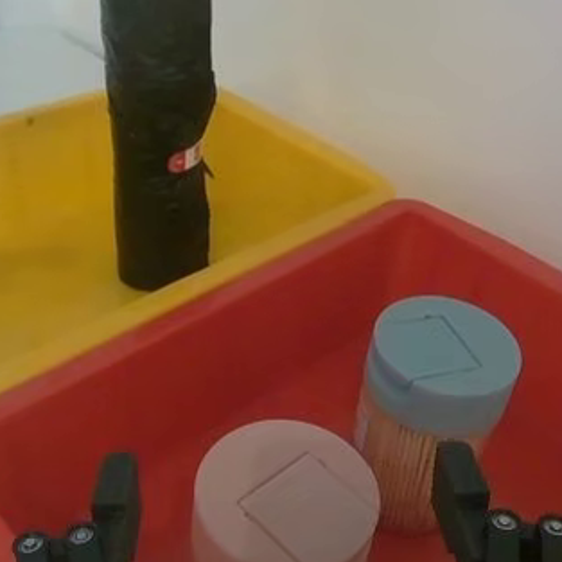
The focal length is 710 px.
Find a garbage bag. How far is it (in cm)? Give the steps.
Location: (160, 110)
Edge pixels: (110, 117), (213, 112)
Span in pixels = √((213 - 110)² + (117 - 112)²) = 103 px
Physical span ≈ 4.6 cm
Distance = focal length × physical span / span in pixels = 710 × 4.6 / 103 = 31.7 cm
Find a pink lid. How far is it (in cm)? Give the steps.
Location: (286, 507)
Edge pixels: (193, 522), (379, 510)
Span in pixels = √((379 - 193)² + (522 - 510)²) = 186 px
Physical span ≈ 4.8 cm
Distance = focal length × physical span / span in pixels = 710 × 4.8 / 186 = 18.3 cm
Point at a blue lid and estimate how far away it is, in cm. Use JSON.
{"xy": [447, 360], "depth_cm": 22.9}
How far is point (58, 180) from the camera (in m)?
0.40
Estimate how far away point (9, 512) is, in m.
0.23
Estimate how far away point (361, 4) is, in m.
0.39
